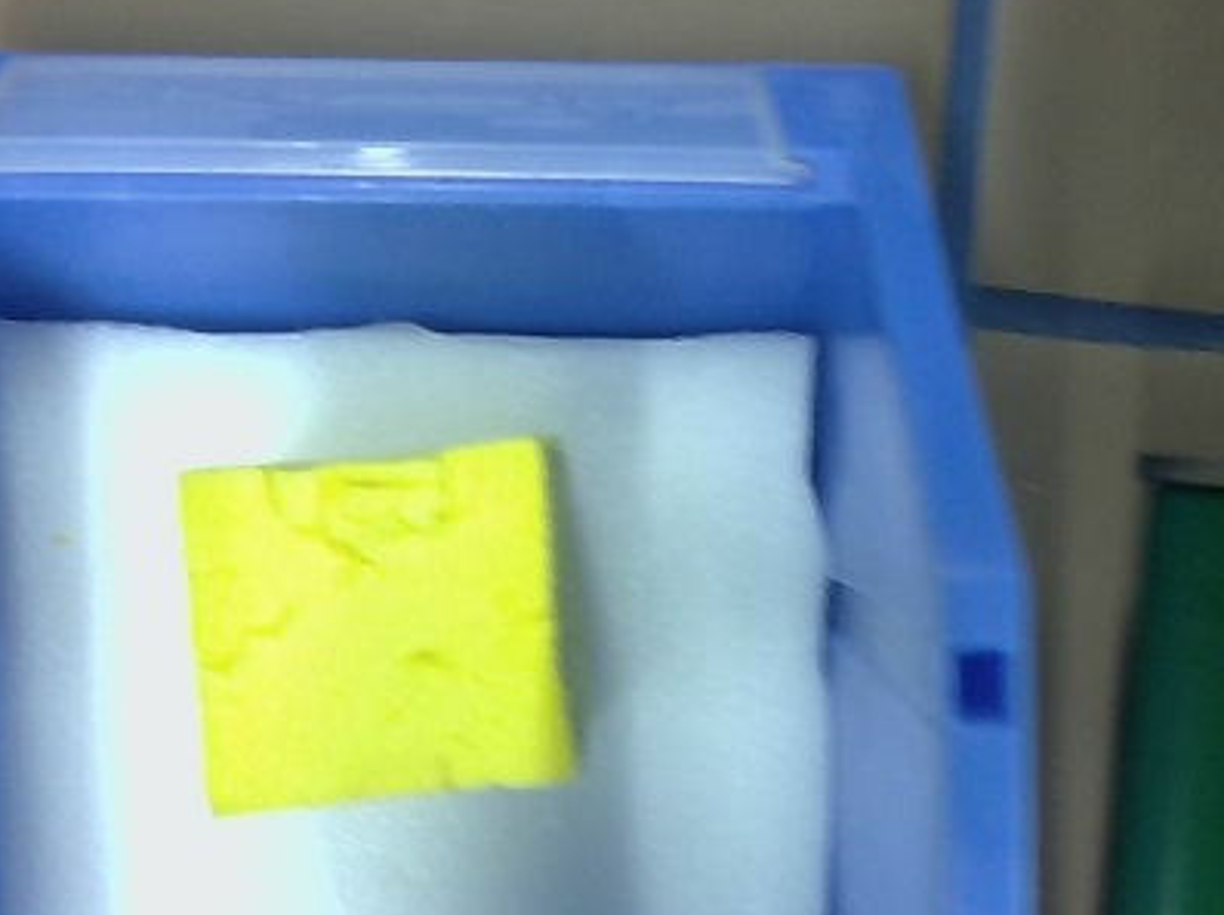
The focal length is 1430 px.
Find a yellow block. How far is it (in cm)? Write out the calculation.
Location: (371, 599)
Edge pixels: (194, 643), (553, 609)
Size in the image = √((553 − 194)² + (643 − 609)²) = 361 px
Actual size ≈ 5.9 cm
Distance from the camera = focal length × actual size ÷ size in the image = 1430 × 5.9 ÷ 361 = 23.4 cm
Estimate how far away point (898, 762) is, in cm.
22.8
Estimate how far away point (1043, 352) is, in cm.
33.2
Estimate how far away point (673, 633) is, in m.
0.296
